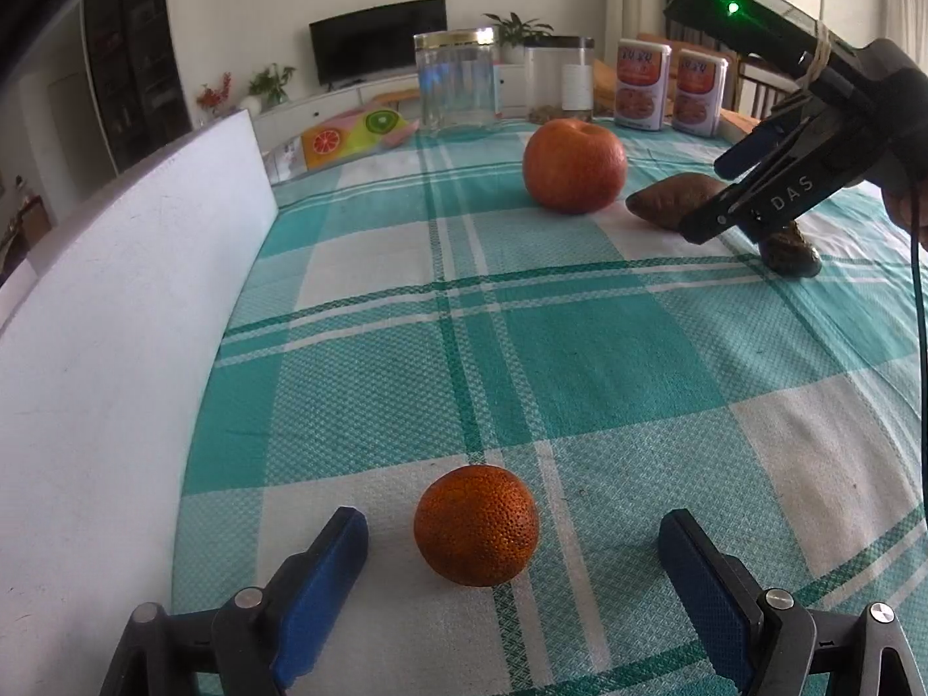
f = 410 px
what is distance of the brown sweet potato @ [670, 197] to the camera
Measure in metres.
Approximately 0.204 m.
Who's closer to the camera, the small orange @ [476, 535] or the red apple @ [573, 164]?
The small orange, I think.
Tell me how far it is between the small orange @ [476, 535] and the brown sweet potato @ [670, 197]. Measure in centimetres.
It's about 21.6 cm.
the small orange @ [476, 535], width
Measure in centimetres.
Somewhere near 3.2 cm.
